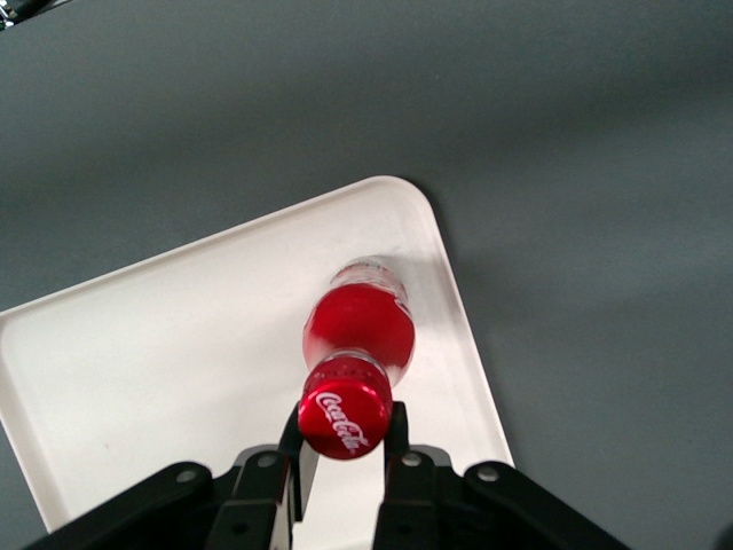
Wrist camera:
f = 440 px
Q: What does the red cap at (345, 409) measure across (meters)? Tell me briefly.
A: The real width of the red cap at (345, 409) is roughly 0.026 m.
